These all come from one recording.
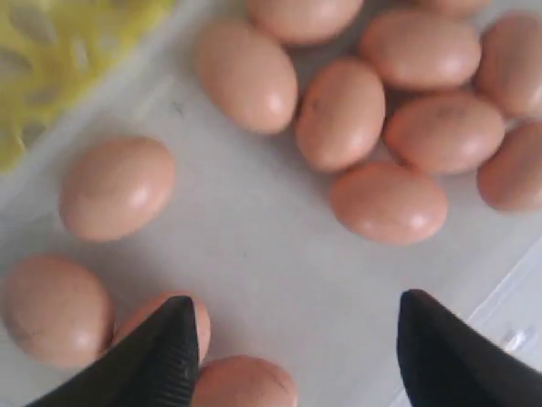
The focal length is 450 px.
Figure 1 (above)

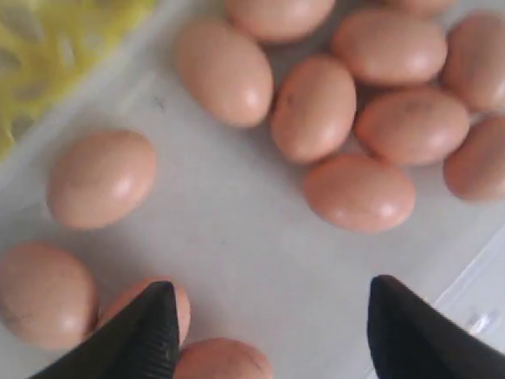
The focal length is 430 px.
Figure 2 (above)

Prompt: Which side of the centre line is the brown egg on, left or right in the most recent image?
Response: Left

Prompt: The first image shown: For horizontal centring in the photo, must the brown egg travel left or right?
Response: Right

